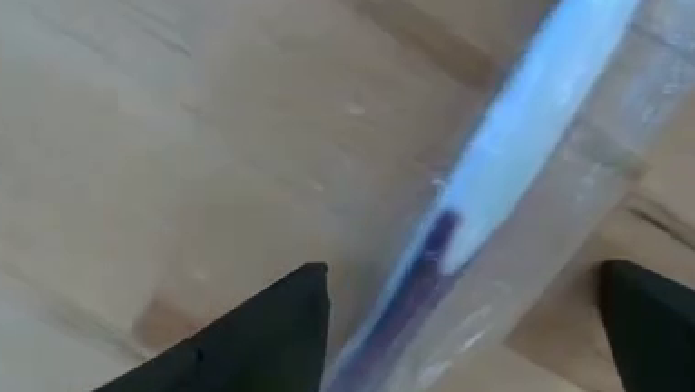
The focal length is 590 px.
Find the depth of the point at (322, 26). 95 millimetres
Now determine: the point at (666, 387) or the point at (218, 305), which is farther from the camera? the point at (218, 305)
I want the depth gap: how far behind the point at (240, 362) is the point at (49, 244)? 52 millimetres
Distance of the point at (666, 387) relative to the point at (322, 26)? 76 millimetres
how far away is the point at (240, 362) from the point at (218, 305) 50 millimetres
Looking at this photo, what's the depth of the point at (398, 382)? 113 millimetres
